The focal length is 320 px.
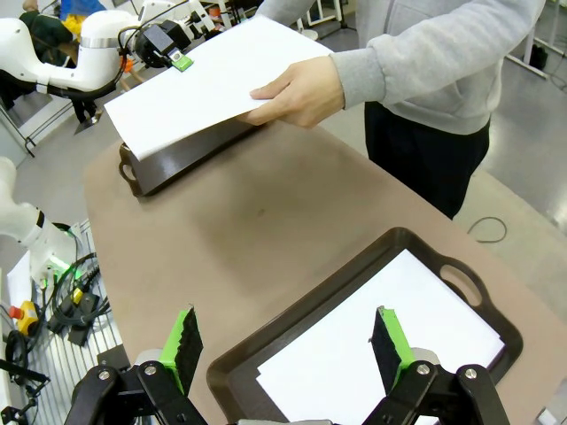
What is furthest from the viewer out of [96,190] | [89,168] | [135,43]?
[89,168]

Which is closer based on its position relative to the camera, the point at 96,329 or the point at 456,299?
the point at 456,299

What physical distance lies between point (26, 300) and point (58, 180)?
92.72 inches

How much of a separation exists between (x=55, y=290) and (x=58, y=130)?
373.1 cm

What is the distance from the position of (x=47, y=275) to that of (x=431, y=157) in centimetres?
110.3

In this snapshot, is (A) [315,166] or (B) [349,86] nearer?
(B) [349,86]

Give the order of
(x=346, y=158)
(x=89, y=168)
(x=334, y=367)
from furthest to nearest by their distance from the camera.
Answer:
1. (x=89, y=168)
2. (x=346, y=158)
3. (x=334, y=367)

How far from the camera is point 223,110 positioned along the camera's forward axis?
0.386 meters

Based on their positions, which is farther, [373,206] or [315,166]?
[315,166]

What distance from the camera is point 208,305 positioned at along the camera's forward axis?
51.7cm

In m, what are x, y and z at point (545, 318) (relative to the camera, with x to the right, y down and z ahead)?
(0.409, 0.151, 0.366)

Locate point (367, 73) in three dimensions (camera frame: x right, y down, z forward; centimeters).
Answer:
(10.4, -19.0, 36.8)

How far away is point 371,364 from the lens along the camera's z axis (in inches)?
15.85

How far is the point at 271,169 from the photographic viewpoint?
0.674 meters

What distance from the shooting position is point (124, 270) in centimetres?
60.3

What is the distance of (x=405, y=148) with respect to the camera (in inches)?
28.08

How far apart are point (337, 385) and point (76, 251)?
85.3 cm

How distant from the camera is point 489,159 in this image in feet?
5.324

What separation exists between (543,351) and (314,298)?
378mm

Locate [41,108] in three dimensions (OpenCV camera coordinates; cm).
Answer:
(-322.5, -150.4, 314.1)

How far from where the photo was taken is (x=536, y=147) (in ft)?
5.201

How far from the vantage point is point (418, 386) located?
82 mm

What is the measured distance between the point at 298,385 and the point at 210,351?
5.97 inches
